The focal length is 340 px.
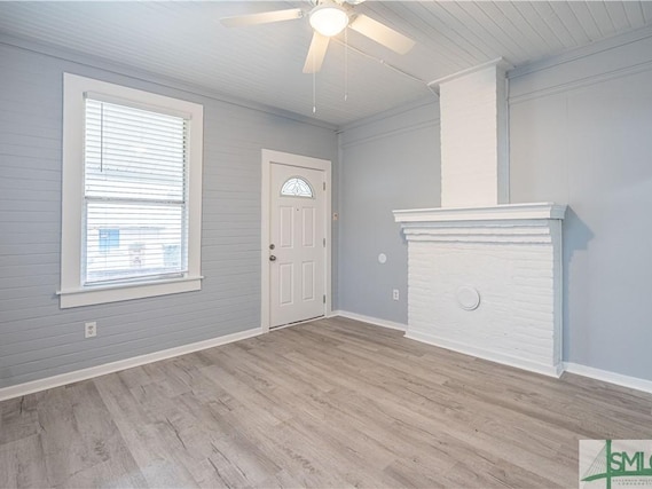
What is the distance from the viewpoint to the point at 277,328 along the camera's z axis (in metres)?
4.26

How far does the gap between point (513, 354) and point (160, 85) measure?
13.4 ft

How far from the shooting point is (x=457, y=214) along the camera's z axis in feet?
10.8

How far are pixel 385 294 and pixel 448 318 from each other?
103 centimetres

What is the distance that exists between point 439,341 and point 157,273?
2.89m

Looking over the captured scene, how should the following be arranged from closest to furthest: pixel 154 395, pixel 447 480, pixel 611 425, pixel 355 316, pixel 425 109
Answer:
pixel 447 480 → pixel 611 425 → pixel 154 395 → pixel 425 109 → pixel 355 316

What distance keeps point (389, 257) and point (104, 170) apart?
3.13 metres

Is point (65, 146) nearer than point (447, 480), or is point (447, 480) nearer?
point (447, 480)

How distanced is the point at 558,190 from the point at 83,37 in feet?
13.2

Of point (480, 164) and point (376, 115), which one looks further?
point (376, 115)

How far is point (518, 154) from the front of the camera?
10.5 ft

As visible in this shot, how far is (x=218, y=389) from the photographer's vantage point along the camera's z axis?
267cm

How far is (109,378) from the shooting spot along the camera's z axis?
290cm

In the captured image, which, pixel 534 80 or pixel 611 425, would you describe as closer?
pixel 611 425

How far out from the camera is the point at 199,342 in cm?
358

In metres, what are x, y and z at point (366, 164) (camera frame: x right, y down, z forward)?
(0.54, -1.08, 4.62)

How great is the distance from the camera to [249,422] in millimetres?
2233

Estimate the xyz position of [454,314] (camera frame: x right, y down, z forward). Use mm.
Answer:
(1295, 703, 3459)

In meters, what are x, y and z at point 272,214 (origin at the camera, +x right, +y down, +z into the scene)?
(-0.65, -0.36, 4.21)

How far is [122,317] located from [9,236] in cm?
103

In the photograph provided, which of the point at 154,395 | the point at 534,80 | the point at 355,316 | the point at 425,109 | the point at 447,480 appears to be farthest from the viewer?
the point at 355,316

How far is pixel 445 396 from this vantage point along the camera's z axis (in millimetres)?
2515

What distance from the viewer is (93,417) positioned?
2297 millimetres
